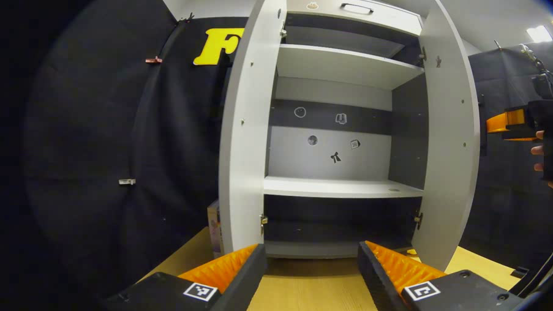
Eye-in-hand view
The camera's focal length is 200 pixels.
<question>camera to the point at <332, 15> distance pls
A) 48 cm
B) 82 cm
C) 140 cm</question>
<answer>A)</answer>
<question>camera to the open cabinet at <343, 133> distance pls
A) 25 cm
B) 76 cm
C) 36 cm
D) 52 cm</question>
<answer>B)</answer>
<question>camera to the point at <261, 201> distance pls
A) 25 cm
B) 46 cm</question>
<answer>B)</answer>
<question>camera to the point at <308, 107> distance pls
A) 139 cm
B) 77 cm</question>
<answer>B)</answer>
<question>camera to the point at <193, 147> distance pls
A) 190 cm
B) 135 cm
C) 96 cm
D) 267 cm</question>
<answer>C)</answer>
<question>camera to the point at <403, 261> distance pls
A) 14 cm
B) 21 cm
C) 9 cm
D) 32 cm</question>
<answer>C)</answer>
